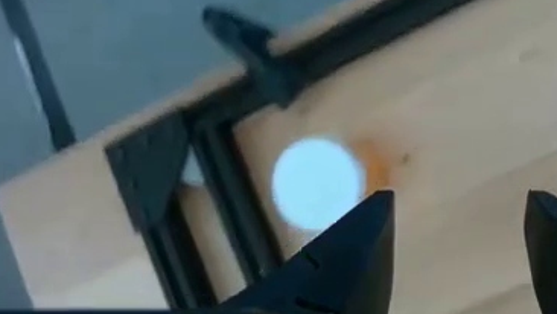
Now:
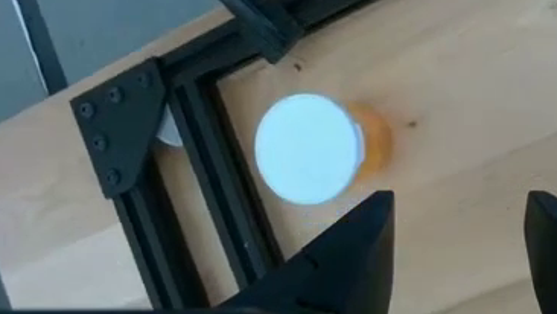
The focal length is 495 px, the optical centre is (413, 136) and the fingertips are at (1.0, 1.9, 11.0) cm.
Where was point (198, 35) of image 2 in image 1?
[216, 87]
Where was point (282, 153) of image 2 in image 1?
[295, 189]
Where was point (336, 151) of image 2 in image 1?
[341, 185]
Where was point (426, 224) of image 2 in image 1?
[424, 244]
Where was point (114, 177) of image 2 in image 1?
[144, 215]
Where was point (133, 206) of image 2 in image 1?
[160, 240]
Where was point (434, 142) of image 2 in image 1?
[425, 173]
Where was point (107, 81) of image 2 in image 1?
[136, 129]
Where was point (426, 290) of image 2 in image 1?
[424, 302]
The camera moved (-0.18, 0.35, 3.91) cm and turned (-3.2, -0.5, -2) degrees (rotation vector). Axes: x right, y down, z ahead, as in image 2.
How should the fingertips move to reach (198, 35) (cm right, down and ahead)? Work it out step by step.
In image 1: (216, 87)
Lens distortion: small
With the camera's turn undone = (216, 87) rotated by (3.2, 0.5, 2) degrees = (222, 52)
Parallax in x = 222 - 198 = 24 px
Pixels from centre = 222 - 413 = -191 px
Depth = (focal length * move right - pixels from centre * move ahead) / parallax = (495 * (-0.18) - (-191) * 3.91) / 24 = (-89.1 - (-746.81)) / 24 = 657.71 / 24 = 27.4 cm
Right of the camera = (x - centre x) * depth / focal length = (198 - 413) * 27.4 / 495 = -11.9 cm
Down from the camera = (y - centre y) * depth / focal length = (35 - 136) * 27.4 / 495 = -5.6 cm
Offset = (right, down, depth) - fingertips = (-11.9, -5.6, 27.4) - (1.0, 1.9, 11.0) = (-12.9, -7.5, 16.4) cm
If I closed now, would that point be between the fingertips? no
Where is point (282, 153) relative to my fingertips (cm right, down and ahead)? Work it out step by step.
In image 1: (295, 189)
Lens distortion: small
With the camera's turn undone = (295, 189) rotated by (3.2, 0.5, 2) degrees = (299, 157)
Parallax in x = 299 - 282 = 17 px
Pixels from centre = 299 - 413 = -114 px
Depth = (focal length * move right - pixels from centre * move ahead) / parallax = (495 * (-0.18) - (-114) * 3.91) / 17 = (-89.1 - (-445.74)) / 17 = 356.64 / 17 = 21.0 cm
Right of the camera = (x - centre x) * depth / focal length = (282 - 413) * 21.0 / 495 = -5.6 cm
Down from the camera = (y - centre y) * depth / focal length = (153 - 136) * 21.0 / 495 = 0.7 cm
Offset = (right, down, depth) - fingertips = (-5.6, 0.7, 21.0) - (1.0, 1.9, 11.0) = (-6.6, -1.2, 10.0) cm
If I closed now, would that point be between the fingertips? no
